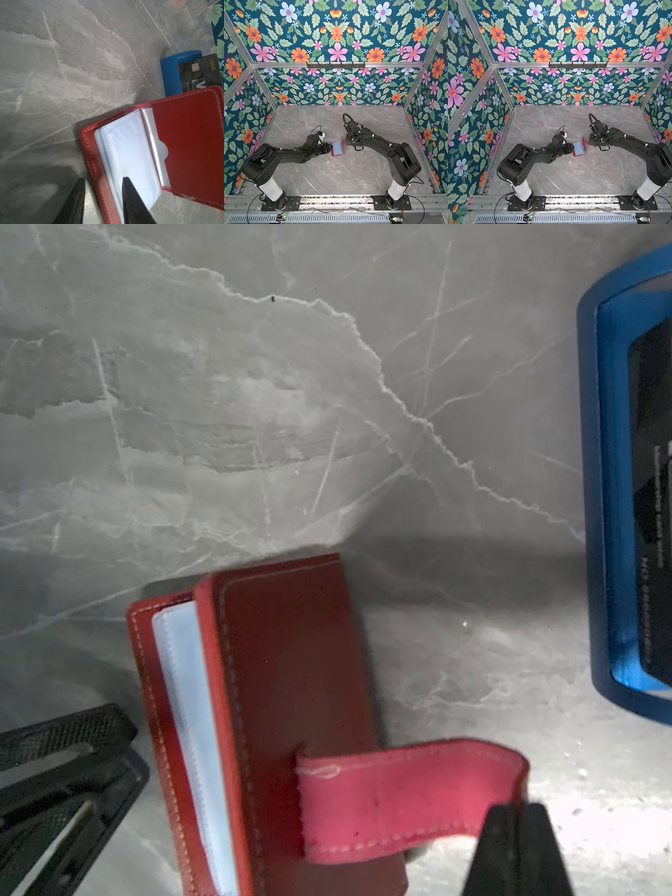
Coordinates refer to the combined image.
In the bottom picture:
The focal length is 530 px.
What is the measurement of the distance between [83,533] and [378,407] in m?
0.127

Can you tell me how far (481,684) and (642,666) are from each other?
0.179 feet

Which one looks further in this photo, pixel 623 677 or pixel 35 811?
pixel 35 811

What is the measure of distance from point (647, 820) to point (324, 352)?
178mm

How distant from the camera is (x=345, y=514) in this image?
7.39 inches

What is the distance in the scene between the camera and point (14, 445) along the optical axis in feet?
0.825

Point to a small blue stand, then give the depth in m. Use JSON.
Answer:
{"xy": [601, 466], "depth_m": 0.134}

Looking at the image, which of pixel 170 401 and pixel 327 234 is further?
pixel 170 401

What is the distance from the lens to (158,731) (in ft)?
0.690

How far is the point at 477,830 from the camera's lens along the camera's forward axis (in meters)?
0.119

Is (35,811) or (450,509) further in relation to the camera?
(35,811)

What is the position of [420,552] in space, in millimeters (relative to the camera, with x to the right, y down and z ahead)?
(29, -2, 176)

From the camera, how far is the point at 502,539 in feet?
0.532

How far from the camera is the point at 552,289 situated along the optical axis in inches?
5.78

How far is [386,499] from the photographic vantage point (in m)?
0.180

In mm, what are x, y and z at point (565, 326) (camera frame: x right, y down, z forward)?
(68, -67, 146)

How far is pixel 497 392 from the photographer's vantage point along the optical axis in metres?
0.158

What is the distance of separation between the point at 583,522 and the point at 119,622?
0.177m
